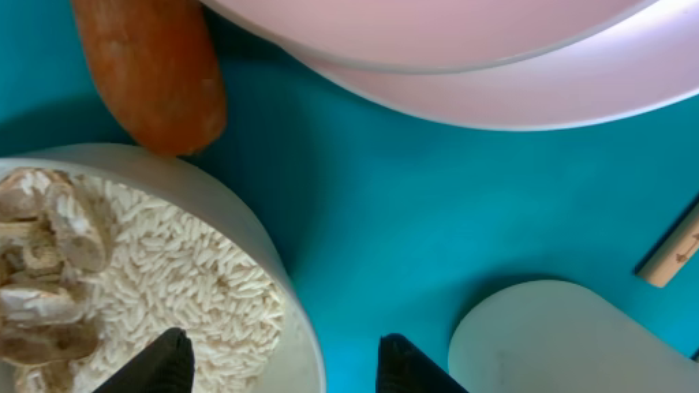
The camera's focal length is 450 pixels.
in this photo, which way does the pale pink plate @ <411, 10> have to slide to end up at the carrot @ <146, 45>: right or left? Left.
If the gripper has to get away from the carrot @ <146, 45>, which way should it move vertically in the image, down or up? Down.
